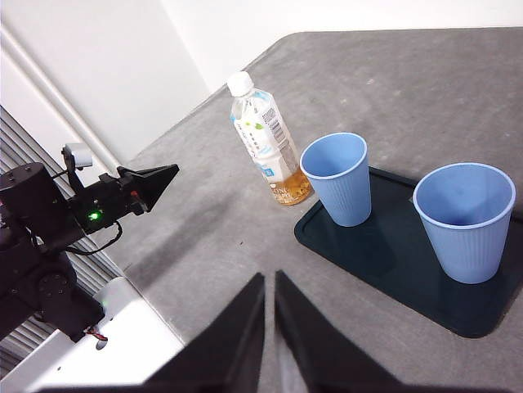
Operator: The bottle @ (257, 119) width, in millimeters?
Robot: 62 mm
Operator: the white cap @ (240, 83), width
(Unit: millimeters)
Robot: 29 mm
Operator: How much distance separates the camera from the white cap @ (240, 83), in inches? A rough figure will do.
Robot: 18 in
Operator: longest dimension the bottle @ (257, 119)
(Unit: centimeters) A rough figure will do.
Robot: 21 cm
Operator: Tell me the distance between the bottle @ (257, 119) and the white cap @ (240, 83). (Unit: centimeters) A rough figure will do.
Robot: 5 cm
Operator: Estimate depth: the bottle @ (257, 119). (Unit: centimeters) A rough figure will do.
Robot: 47 cm
